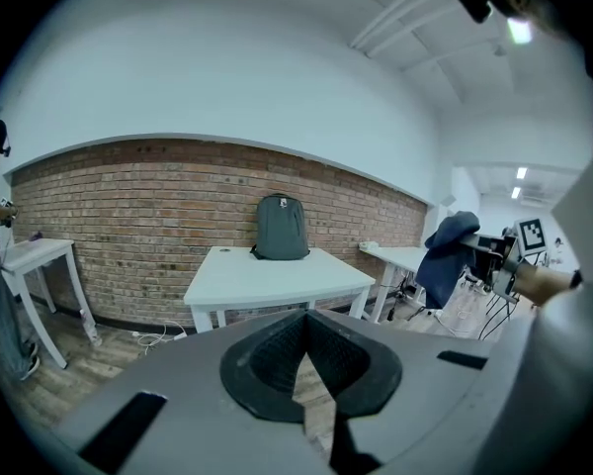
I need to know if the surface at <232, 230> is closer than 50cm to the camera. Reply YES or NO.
NO
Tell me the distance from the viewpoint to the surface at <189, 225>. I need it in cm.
About 85.0cm.
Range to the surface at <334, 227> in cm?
About 124.7cm.
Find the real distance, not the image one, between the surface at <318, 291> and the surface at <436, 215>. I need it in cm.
~239.3cm
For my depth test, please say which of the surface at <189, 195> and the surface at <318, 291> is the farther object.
Farther: the surface at <189, 195>
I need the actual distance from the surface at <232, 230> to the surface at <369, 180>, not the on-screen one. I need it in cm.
The distance is about 127.1cm.
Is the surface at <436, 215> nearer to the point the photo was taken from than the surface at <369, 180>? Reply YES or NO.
NO
